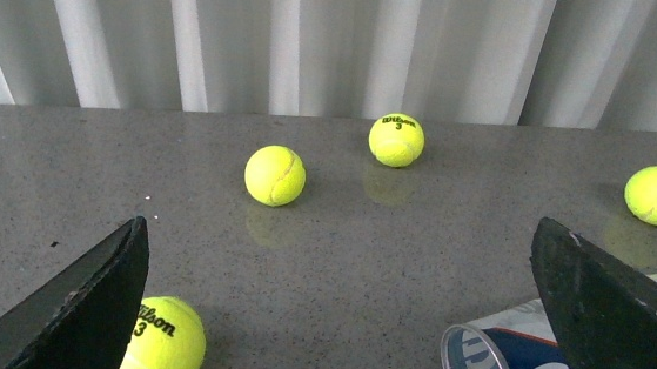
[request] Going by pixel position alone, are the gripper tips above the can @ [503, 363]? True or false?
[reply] true
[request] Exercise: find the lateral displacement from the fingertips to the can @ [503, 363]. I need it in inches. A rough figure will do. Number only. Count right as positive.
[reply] 4
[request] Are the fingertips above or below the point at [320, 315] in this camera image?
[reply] above
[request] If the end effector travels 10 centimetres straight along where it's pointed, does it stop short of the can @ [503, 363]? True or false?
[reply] false
